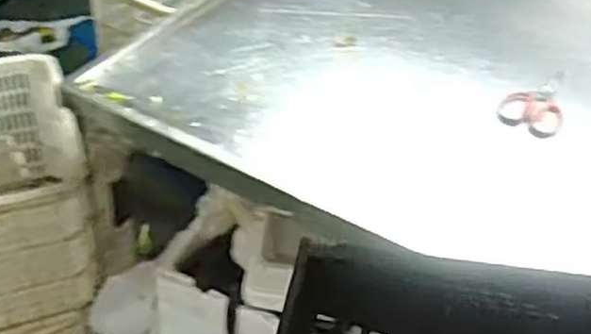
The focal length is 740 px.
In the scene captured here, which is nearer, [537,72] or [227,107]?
[227,107]

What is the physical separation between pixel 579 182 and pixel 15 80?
3.537ft

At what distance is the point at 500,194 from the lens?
1.060 metres

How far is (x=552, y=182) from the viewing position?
1.073m

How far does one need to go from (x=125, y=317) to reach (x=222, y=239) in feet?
0.742

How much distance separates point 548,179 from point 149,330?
2.518ft

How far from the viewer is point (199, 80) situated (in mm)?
1126

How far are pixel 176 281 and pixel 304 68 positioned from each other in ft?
1.428

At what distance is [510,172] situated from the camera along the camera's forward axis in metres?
1.078

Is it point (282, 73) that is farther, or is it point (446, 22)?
point (446, 22)

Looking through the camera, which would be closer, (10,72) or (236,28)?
(236,28)

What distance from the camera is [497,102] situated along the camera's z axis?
1.140 metres

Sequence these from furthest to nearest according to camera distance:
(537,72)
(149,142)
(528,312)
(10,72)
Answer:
(10,72) → (537,72) → (149,142) → (528,312)

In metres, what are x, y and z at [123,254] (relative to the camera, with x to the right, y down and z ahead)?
(-0.301, 0.153, 1.322)

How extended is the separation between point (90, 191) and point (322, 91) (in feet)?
1.420

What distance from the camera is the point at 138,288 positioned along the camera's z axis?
1331mm

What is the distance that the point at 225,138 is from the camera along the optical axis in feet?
3.452

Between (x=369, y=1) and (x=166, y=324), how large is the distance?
0.699m

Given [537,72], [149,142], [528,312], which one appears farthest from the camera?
[537,72]

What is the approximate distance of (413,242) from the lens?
1.011m

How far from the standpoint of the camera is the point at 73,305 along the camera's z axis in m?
1.366

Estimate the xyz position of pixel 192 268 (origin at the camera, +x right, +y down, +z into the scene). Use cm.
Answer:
(-17.9, 17.7, 131.4)

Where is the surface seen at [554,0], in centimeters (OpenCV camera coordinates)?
(52.0, -33.3, 146.4)
